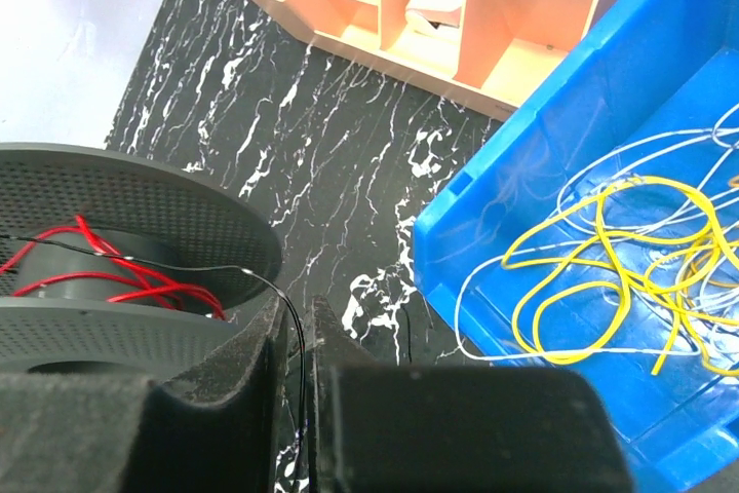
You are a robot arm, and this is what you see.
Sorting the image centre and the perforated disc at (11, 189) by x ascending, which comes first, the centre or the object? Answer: The object
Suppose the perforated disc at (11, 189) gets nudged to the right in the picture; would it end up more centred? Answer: Yes
